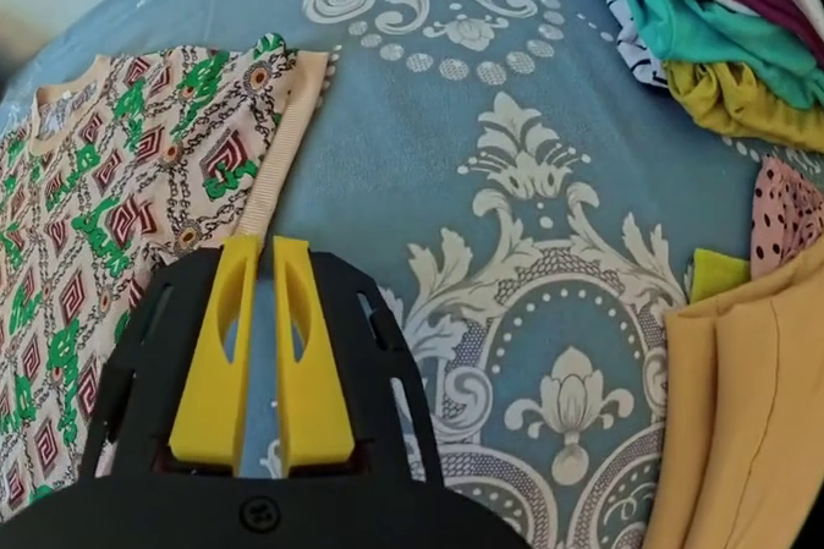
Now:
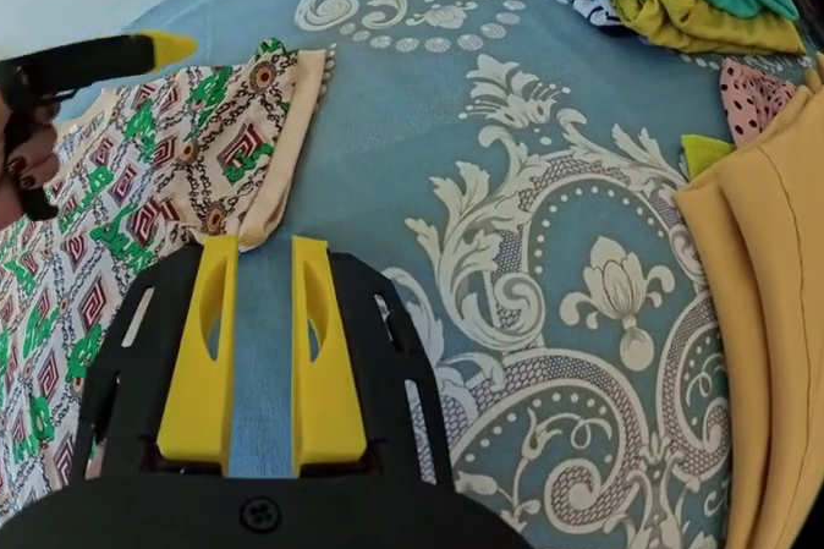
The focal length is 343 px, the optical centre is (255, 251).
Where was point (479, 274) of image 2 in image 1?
[435, 360]
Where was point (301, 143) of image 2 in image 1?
[287, 168]
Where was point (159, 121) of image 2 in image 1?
[148, 105]
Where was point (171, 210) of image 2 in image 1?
[149, 218]
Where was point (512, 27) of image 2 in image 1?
[543, 62]
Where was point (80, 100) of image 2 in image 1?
[75, 62]
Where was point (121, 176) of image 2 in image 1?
[107, 161]
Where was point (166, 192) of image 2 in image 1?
[146, 194]
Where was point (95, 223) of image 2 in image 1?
[79, 208]
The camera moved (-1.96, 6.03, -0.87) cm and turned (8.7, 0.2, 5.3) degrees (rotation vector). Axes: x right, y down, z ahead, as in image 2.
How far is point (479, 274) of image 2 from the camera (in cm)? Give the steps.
Match in image 1: (435, 360)
Lens distortion: too large to triangulate
Estimated depth ≈ 16.2 cm
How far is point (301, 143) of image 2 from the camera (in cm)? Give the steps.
Match in image 1: (287, 168)
Lens distortion: small
Without the rotation = (287, 168) rotated by (-8.7, -0.2, -5.3) degrees = (280, 219)
Parallax in y = 219 - 143 = 76 px
Pixels from centre = 219 - 251 = -32 px
Depth = (focal length × move down - pixels from centre × move ahead) / parallax = (343 × 6.03 - (-32) × (-0.87)) / 76 = (2068.29 - 27.84) / 76 = 2040.45 / 76 = 26.8 cm
